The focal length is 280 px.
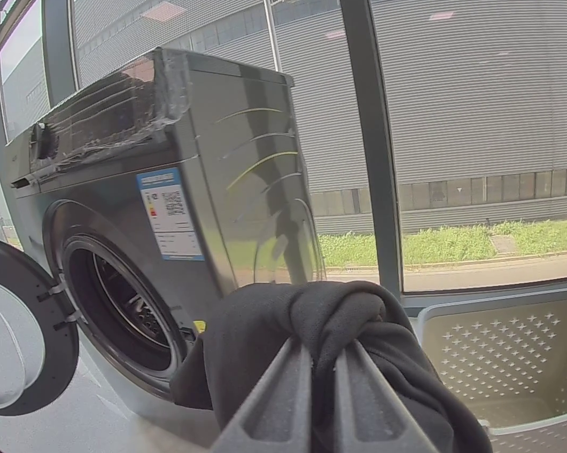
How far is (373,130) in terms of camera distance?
0.656 metres

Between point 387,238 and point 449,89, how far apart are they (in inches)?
17.93

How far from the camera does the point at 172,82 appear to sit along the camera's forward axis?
0.257 metres

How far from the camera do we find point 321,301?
3.40 inches

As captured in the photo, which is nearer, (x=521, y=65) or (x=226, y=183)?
(x=226, y=183)

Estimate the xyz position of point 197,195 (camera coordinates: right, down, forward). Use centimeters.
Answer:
(-9.4, -3.3, 29.8)

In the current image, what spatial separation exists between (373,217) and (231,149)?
20.04 inches

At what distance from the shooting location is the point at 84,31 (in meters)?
1.060

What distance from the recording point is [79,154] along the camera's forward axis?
12.80 inches

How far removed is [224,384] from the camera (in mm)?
116

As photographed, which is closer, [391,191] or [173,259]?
[173,259]

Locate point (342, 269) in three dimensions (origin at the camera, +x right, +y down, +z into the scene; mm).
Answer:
(209, 158, 987)

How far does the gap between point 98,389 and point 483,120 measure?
5.120ft

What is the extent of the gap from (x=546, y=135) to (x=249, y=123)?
2.692 feet

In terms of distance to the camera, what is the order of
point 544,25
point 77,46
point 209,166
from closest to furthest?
point 209,166 < point 544,25 < point 77,46

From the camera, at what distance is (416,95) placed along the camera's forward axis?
2.145 feet

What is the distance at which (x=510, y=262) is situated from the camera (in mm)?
758

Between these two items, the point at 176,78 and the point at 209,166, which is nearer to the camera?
the point at 176,78

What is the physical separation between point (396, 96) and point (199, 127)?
60.8 centimetres

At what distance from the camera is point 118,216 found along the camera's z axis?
0.350 metres

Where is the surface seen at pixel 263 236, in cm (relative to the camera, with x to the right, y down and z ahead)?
(-3.1, 1.5, 43.2)

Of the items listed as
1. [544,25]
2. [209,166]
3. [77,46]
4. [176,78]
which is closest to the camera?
[176,78]

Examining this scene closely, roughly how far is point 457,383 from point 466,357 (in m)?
0.090
